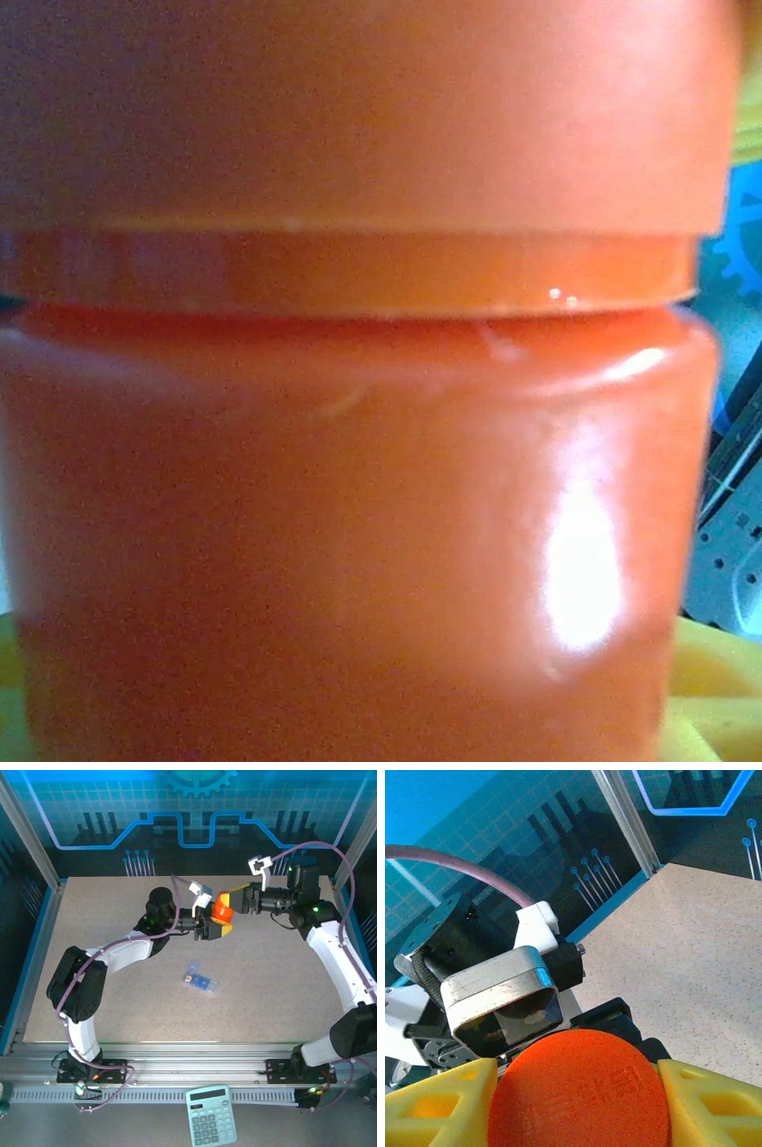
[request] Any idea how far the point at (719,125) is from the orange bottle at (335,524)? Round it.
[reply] 2 in
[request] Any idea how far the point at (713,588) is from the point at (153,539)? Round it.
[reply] 17 in
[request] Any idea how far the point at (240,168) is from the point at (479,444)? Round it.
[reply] 1 in
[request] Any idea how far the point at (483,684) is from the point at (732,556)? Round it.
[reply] 16 in
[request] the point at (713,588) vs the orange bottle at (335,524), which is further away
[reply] The point at (713,588)
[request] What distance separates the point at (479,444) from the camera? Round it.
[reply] 2 in
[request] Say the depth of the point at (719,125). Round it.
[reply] 2 in
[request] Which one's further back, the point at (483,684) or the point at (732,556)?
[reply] The point at (732,556)
